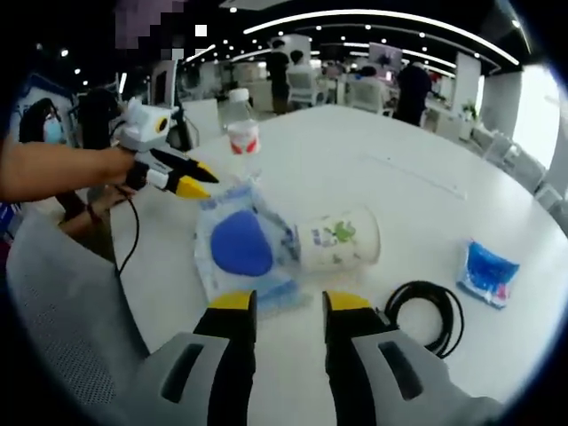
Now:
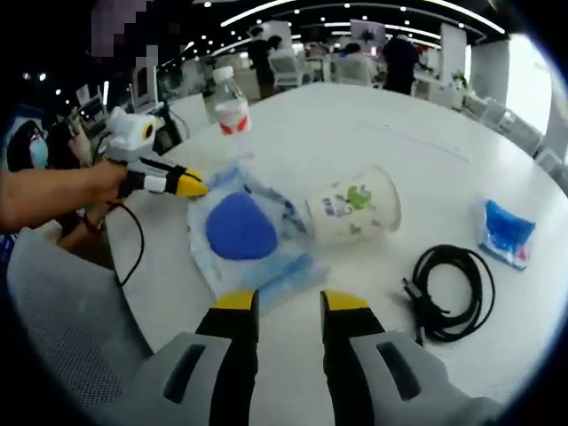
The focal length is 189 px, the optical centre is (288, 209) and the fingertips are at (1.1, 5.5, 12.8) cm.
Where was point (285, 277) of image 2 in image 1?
[273, 297]
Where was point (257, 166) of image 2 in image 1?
[265, 188]
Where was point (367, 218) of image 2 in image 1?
[350, 251]
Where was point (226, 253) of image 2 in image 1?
[226, 266]
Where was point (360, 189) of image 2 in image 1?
[347, 225]
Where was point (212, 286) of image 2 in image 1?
[208, 293]
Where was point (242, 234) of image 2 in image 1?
[243, 251]
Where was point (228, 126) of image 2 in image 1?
[238, 146]
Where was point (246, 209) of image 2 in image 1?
[250, 228]
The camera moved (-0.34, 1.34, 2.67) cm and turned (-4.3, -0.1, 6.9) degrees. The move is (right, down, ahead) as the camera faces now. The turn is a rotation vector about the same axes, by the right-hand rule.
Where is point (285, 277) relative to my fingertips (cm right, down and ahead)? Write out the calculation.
Match in image 1: (273, 297)
Lens distortion: small
Corrected for the turn = (273, 297) rotated by (4.3, 0.1, -6.9) degrees = (283, 281)
Disparity in y = 281 - 277 = 4 px, too small to triangulate
Estimated depth ≈ 16.4 cm
Right of the camera ≈ -0.2 cm
Down from the camera ≈ 6.2 cm
Offset = (right, down, depth) - fingertips = (-0.2, 6.2, 16.4) - (1.1, 5.5, 12.8) = (-1.3, 0.7, 3.6) cm
Would the fingertips close on that exact spot? no
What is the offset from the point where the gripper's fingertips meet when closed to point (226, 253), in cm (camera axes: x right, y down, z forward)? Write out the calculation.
Match in image 1: (226, 266)
Lens distortion: small
Corrected for the turn = (226, 266) rotated by (4.3, 0.1, -6.9) degrees = (234, 258)
Disparity in x = 234 - 226 = 8 px, too small to triangulate
Estimated depth ≈ 19.0 cm
Right of the camera ≈ -6.5 cm
Down from the camera ≈ 4.7 cm
Offset = (right, down, depth) - fingertips = (-6.5, 4.7, 19.0) - (1.1, 5.5, 12.8) = (-7.6, -0.8, 6.2) cm
Would the fingertips close on that exact spot? no
